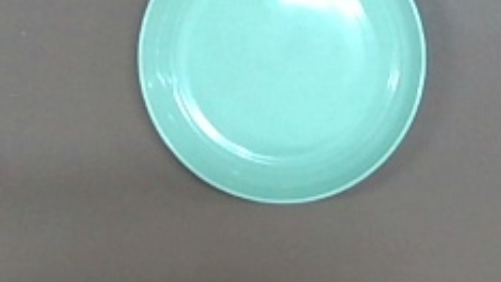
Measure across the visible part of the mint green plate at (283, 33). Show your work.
Physical size ≈ 19.7 cm
Opposite edges: (140, 58), (424, 58)
Size in the image = 424 - 140 = 284 px
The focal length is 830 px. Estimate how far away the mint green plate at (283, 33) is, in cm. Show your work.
Distance = focal length * physical size / size in the image = 830 * 19.7 / 284 = 57.6 cm
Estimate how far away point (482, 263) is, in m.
0.620
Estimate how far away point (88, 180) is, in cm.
61.4
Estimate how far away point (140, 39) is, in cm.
56.6
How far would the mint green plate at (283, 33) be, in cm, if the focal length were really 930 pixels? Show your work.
Distance = focal length * physical size / size in the image = 930 * 19.7 / 284 = 64.5 cm
